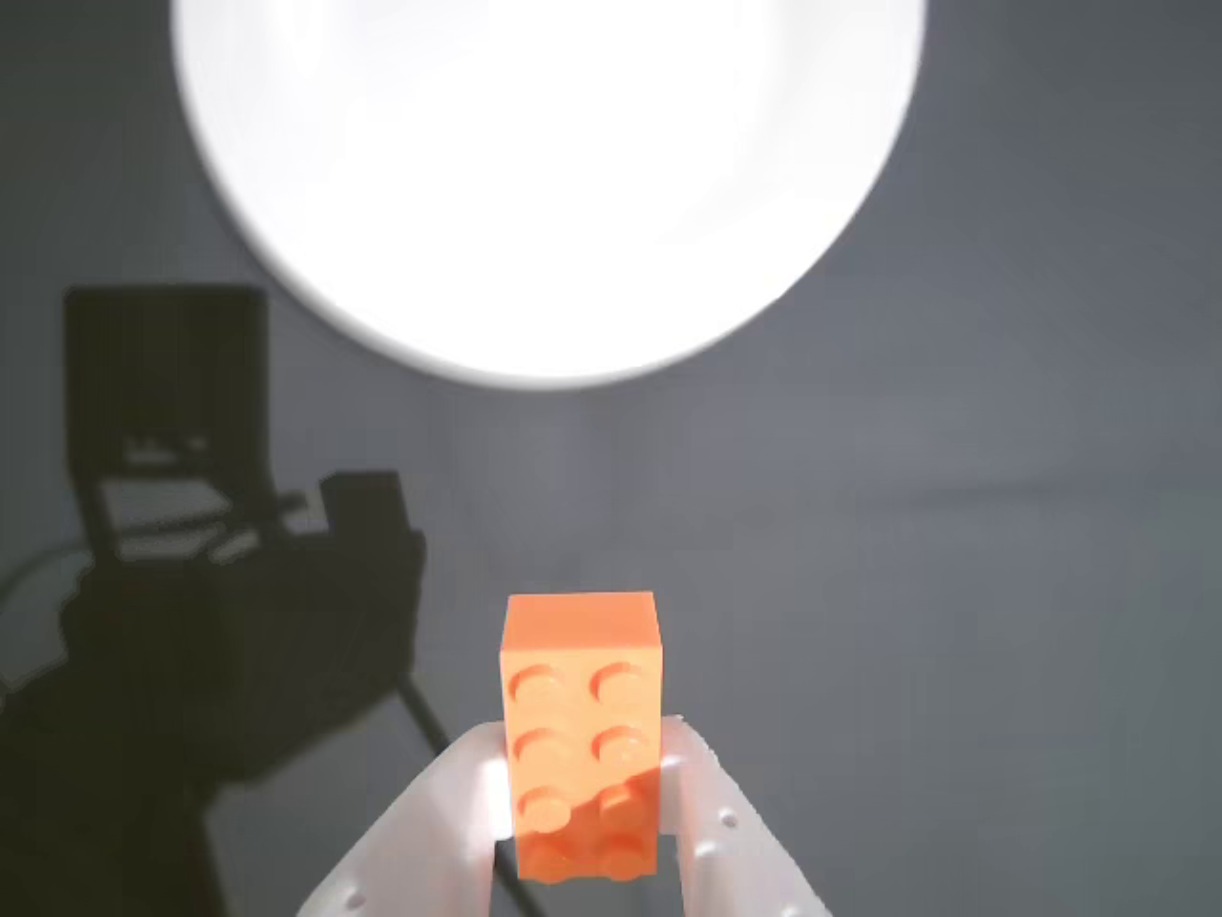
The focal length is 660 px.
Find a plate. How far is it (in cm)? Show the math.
Location: (556, 172)
Opposite edges: (222, 194), (865, 194)
Apparent span = 865 − 222 = 643 px
Physical span ≈ 17.0 cm
Distance from the camera = focal length × physical span / apparent span = 660 × 17.0 / 643 = 17.4 cm
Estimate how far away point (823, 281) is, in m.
0.19
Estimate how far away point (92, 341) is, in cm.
19.7
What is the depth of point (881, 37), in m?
0.17
